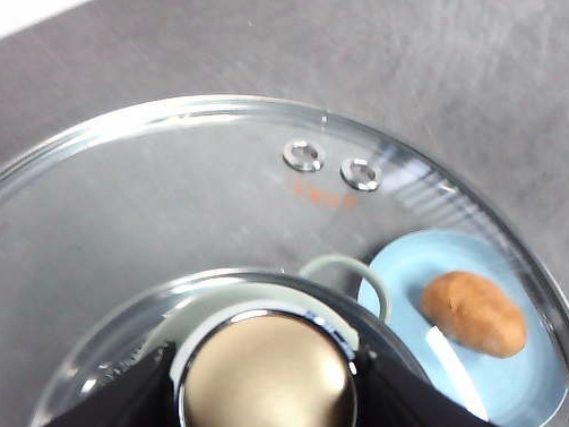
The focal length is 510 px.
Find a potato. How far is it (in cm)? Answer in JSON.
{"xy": [466, 304], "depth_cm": 44.1}
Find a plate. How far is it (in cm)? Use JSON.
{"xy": [517, 393], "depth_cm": 45.9}
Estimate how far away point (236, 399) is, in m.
0.103
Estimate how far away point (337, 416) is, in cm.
10.5
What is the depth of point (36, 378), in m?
0.421
